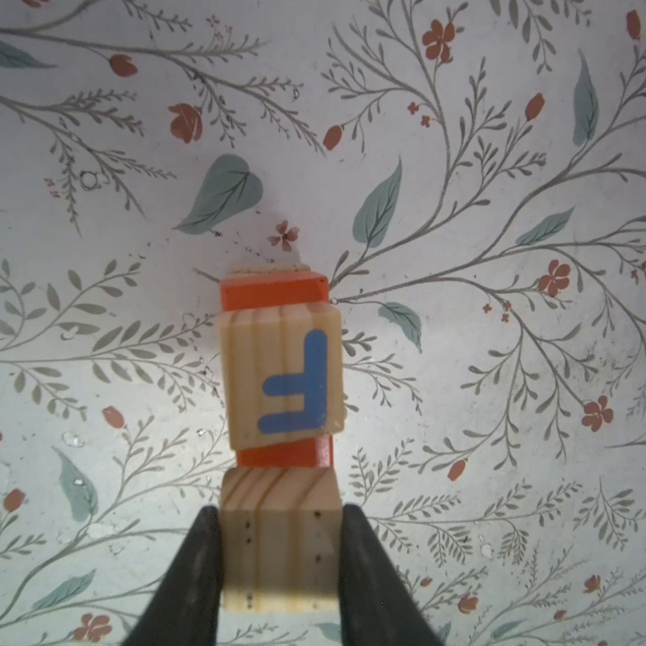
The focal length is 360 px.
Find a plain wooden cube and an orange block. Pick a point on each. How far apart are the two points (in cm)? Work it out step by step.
Plain wooden cube: pixel (279, 517), depth ≈ 8.3 cm
Orange block: pixel (308, 451), depth ≈ 9.7 cm
Difference in the image plane ≈ 1.2 cm
Depth difference = 9.7 - 8.3 = 1.4 cm
Straight-line distance = √(difference in the image plane² + depth difference²) = √(1.2² + 1.4²) = 1.8 cm
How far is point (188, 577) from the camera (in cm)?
7.0
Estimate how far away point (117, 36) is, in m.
0.12
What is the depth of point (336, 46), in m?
0.13
